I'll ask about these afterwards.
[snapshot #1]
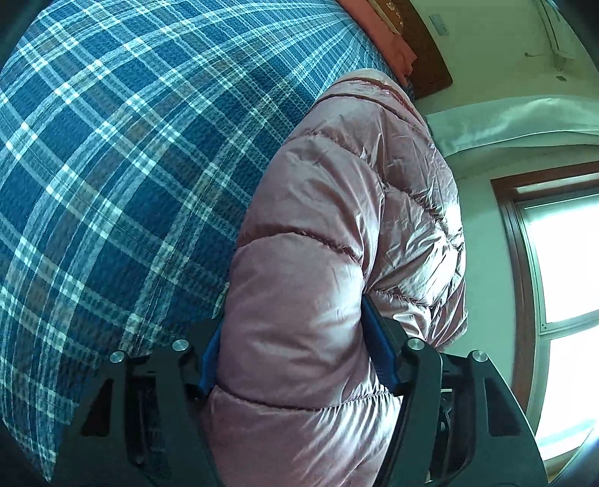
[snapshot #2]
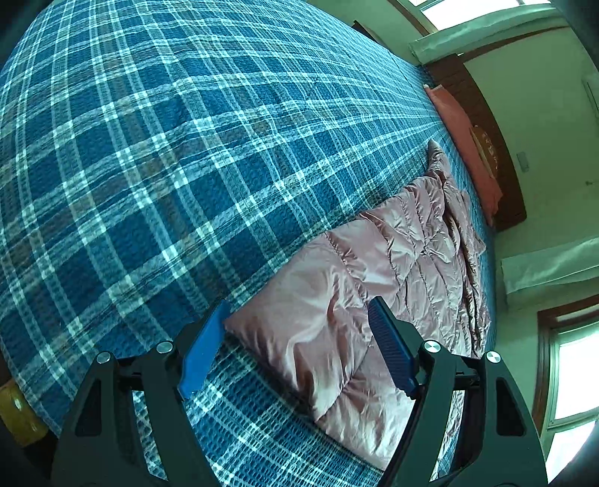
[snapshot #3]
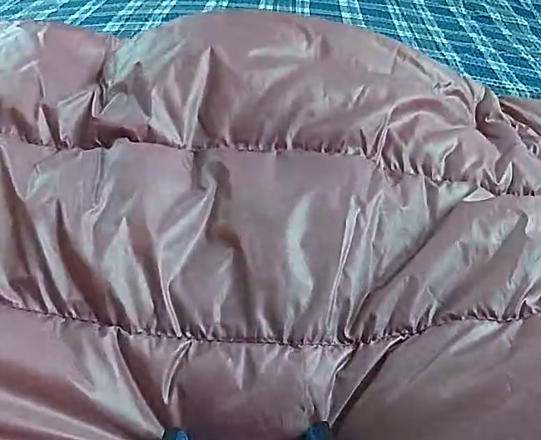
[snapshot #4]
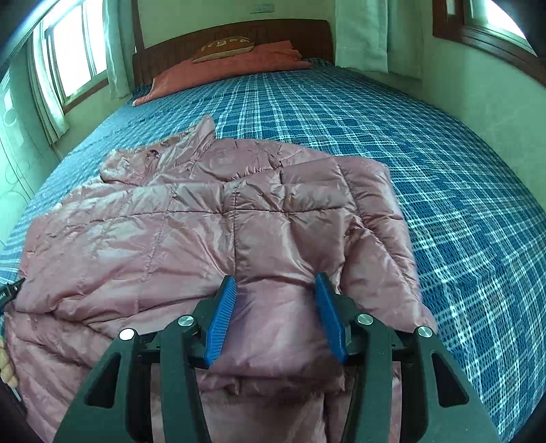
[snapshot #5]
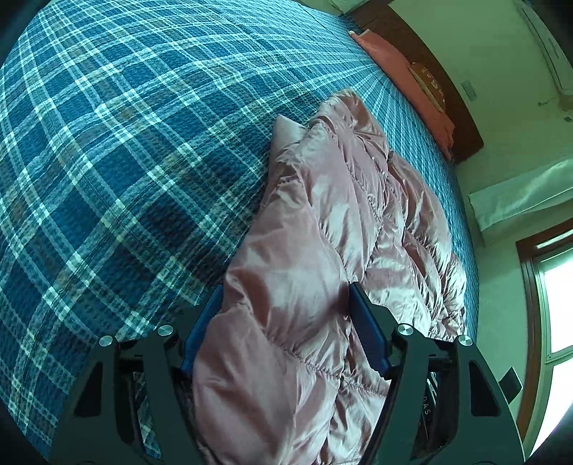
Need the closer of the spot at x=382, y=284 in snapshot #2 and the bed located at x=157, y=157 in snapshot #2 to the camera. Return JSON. {"answer": "bed located at x=157, y=157 in snapshot #2"}
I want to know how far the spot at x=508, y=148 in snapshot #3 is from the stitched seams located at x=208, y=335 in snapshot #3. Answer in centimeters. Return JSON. {"answer_cm": 12.7}
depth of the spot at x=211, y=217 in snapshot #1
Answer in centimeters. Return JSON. {"answer_cm": 13.7}
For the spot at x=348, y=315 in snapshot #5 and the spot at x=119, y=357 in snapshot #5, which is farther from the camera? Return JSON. {"answer": "spot at x=348, y=315 in snapshot #5"}
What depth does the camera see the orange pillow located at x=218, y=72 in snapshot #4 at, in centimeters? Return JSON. {"answer_cm": 85.1}
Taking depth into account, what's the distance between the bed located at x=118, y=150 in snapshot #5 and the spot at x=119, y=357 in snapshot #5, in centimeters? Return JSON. {"answer_cm": 10.5}
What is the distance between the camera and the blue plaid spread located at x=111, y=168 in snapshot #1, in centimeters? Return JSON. {"answer_cm": 8.8}
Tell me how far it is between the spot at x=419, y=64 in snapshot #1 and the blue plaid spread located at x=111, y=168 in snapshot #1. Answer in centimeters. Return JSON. {"answer_cm": 185.8}
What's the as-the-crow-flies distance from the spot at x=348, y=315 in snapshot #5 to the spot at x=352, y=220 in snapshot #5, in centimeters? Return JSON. {"answer_cm": 5.7}
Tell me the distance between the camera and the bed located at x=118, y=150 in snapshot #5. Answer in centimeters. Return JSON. {"answer_cm": 9.1}
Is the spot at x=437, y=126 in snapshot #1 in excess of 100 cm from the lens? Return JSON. {"answer": false}
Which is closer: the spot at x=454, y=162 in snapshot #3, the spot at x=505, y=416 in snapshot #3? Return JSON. {"answer": "spot at x=505, y=416 in snapshot #3"}
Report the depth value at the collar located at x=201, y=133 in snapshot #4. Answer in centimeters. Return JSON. {"answer_cm": 25.3}
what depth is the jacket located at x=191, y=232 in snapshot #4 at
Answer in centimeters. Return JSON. {"answer_cm": 13.9}
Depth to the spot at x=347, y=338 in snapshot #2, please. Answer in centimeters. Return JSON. {"answer_cm": 14.1}
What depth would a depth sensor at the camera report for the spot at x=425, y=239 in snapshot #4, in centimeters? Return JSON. {"answer_cm": 14.9}
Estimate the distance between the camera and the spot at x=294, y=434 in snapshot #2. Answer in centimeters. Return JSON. {"answer_cm": 11.4}
